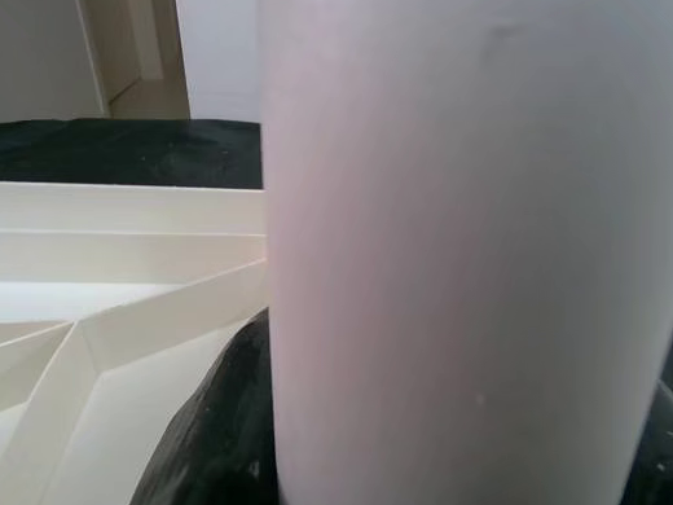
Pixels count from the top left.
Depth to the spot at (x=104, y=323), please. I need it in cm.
around 24.0 cm

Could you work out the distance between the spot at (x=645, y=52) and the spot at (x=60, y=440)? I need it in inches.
around 9.1 in

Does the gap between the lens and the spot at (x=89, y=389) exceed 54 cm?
no

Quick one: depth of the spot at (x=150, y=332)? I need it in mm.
around 253 mm

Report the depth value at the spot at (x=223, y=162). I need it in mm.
around 451 mm

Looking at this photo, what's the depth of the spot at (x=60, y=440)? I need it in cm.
around 20.9 cm

